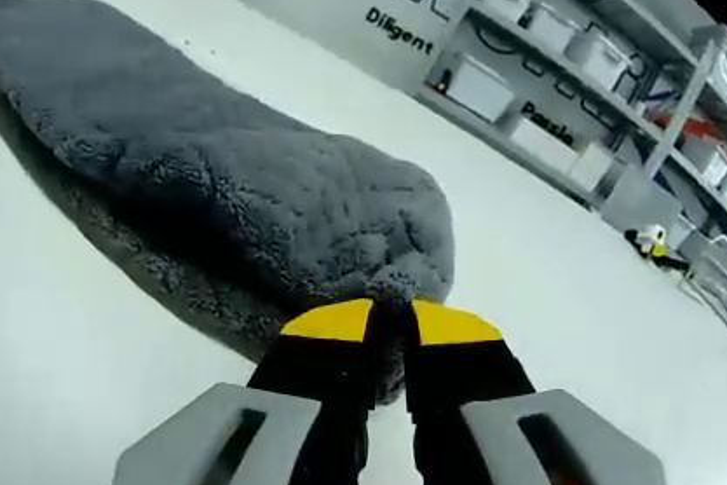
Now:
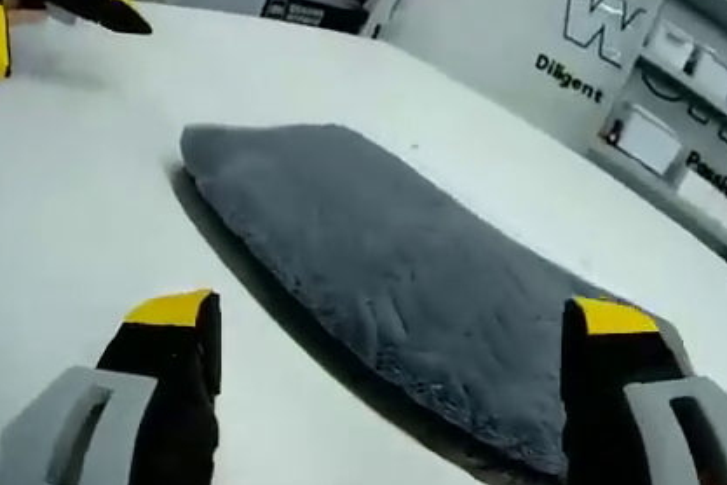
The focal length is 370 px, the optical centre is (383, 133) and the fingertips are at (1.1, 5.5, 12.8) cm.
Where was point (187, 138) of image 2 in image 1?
out of view
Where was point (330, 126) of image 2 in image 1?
out of view
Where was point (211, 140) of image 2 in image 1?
out of view
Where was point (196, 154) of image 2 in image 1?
out of view
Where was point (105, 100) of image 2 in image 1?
out of view
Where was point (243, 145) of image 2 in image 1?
[4, 3]
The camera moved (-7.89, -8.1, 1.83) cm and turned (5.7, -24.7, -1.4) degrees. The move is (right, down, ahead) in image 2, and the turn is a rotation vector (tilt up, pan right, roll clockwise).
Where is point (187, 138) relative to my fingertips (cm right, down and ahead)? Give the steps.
In image 1: out of view, so can't triangulate
Depth: about 20.6 cm
Right of the camera: about -12.1 cm
Down from the camera: about 0.3 cm
Offset = (right, down, depth) - fingertips = (-12.1, 0.3, 20.6) - (1.1, 5.5, 12.8) = (-13.2, -5.2, 7.8) cm
If I closed now, would that point be between the fingertips? no
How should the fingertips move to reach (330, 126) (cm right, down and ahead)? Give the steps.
In image 1: out of view, so can't triangulate
Depth: about 29.7 cm
Right of the camera = (x - centre x) * depth / focal length = (330 - 383) * 29.7 / 370 = -4.3 cm
Down from the camera = (y - centre y) * depth / focal length = (126 - 133) * 29.7 / 370 = -0.6 cm
Offset = (right, down, depth) - fingertips = (-4.3, -0.6, 29.7) - (1.1, 5.5, 12.8) = (-5.4, -6.1, 16.9) cm
If I closed now, would that point be between the fingertips? no
